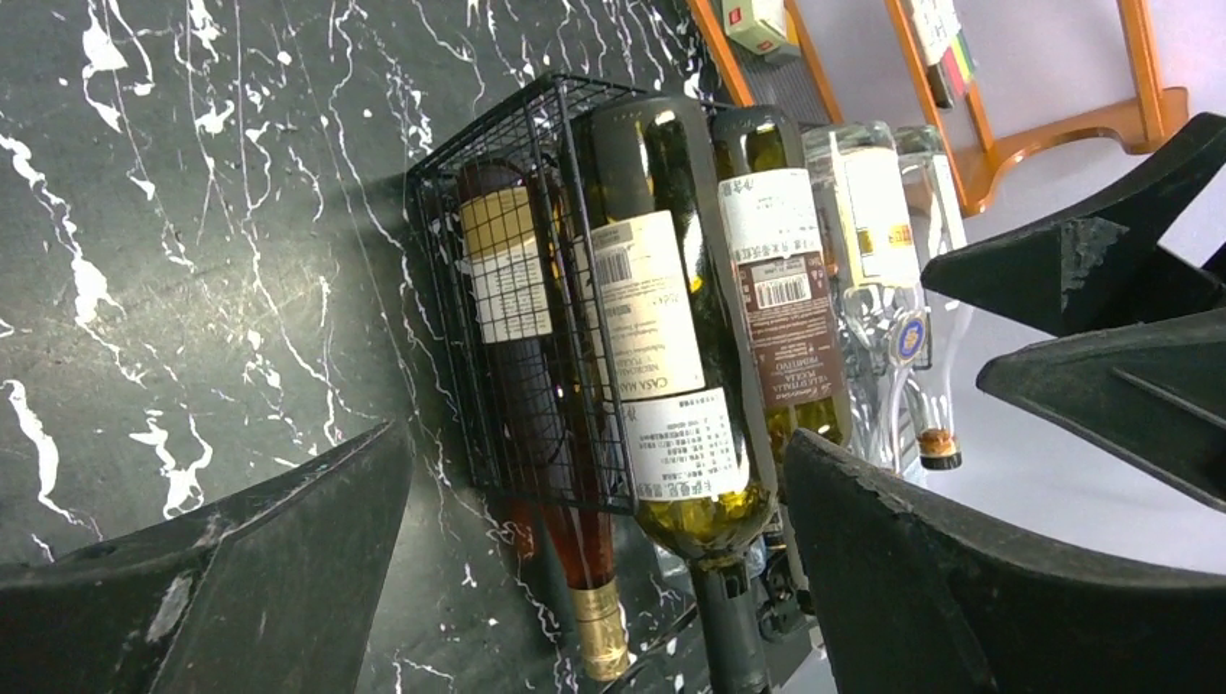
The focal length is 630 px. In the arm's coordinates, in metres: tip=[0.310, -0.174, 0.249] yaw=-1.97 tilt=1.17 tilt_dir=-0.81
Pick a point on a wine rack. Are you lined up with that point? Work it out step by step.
Wine rack: at (516, 466)
Where the gripper would land if it went straight down: (283, 431)
Offset right in the picture ≈ 0.117 m
Offset up in the picture ≈ -0.019 m
Picture right, in the arm's axes = (cos(yaw), sin(yaw)) = (cos(-1.97), sin(-1.97)) = (-0.389, -0.921)
Picture up, in the arm's axes = (-sin(yaw), cos(yaw)) = (0.921, -0.389)
Move = offset right · picture right + offset up · picture up = 0.117 · (-0.389, -0.921) + (-0.019) · (0.921, -0.389) = (-0.063, -0.100) m
New position = tip + move = (0.310, -0.174) + (-0.063, -0.100) = (0.247, -0.274) m
Distance to move = √((-0.063)² + (-0.100)²) = 0.118 m
Lined up (within 0.02 m)? 0.118 ≥ 0.02, so no
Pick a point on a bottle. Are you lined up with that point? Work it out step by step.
Bottle: at (661, 282)
Where the gripper would land if it went straight down: (283, 431)
Offset right in the picture ≈ 0.097 m
Offset up in the picture ≈ 0.064 m
Picture right, in the arm's axes = (cos(yaw), sin(yaw)) = (cos(-1.97), sin(-1.97)) = (-0.389, -0.921)
Picture up, in the arm's axes = (-sin(yaw), cos(yaw)) = (0.921, -0.389)
Move = offset right · picture right + offset up · picture up = 0.097 · (-0.389, -0.921) + 0.064 · (0.921, -0.389) = (0.021, -0.114) m
New position = tip + move = (0.310, -0.174) + (0.021, -0.114) = (0.331, -0.288) m
Distance to move = √(0.021² + (-0.114)²) = 0.116 m
Lined up (within 0.02 m)? 0.116 ≥ 0.02, so no
